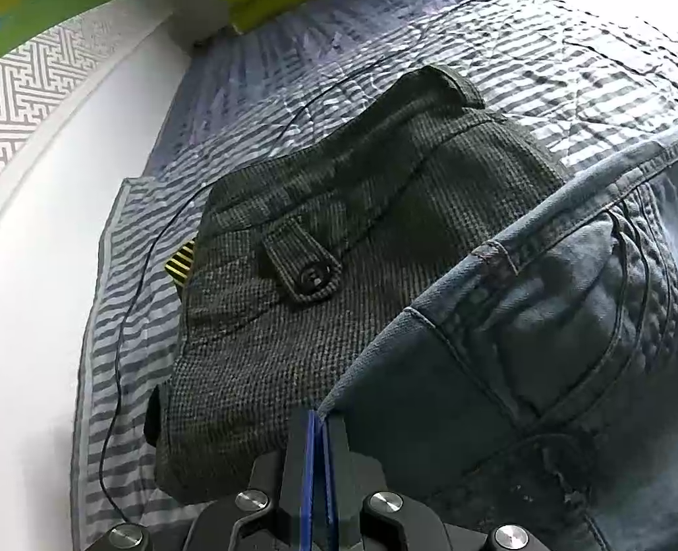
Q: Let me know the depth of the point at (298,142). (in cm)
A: Maybe 50.7 cm.
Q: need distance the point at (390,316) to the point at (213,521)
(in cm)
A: It's about 11.6 cm.
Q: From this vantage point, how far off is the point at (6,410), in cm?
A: That's 29.5 cm.
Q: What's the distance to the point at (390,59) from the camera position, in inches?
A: About 21.5 in.
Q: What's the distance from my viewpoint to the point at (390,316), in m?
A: The camera is 0.167 m from the point at (390,316).
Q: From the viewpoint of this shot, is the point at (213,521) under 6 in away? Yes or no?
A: Yes.
